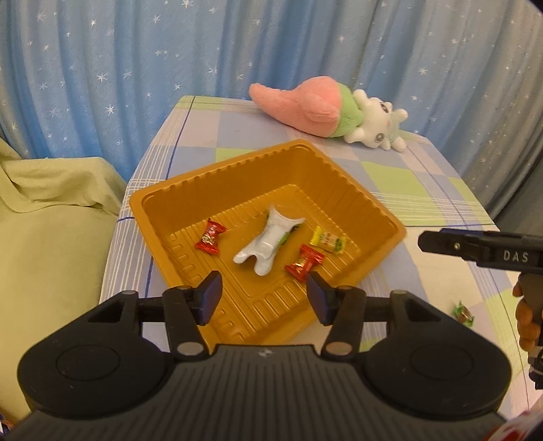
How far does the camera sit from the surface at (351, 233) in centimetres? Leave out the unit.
34.8
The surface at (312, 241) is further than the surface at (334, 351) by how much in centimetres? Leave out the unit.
27.0
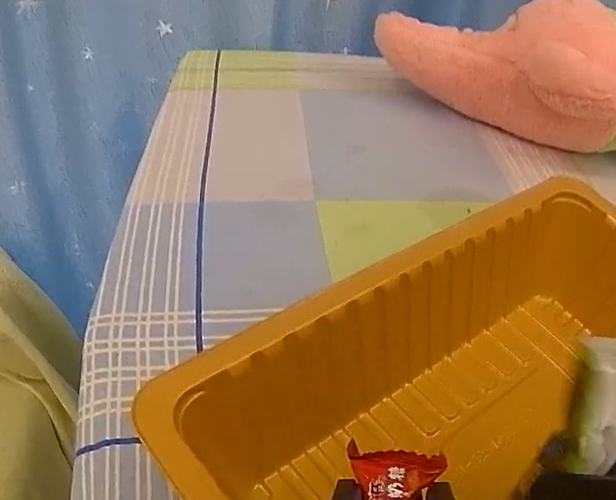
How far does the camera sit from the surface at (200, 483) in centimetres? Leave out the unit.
18.8
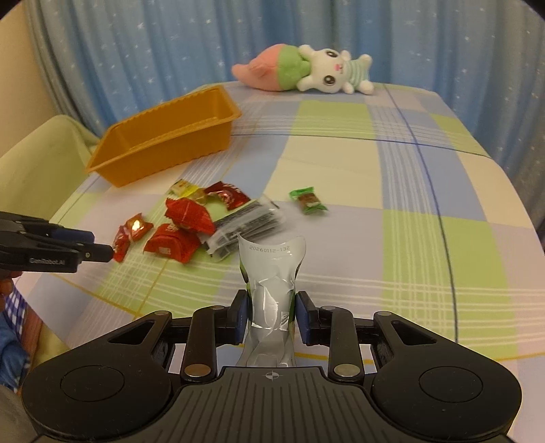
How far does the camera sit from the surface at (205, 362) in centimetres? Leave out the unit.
6.0
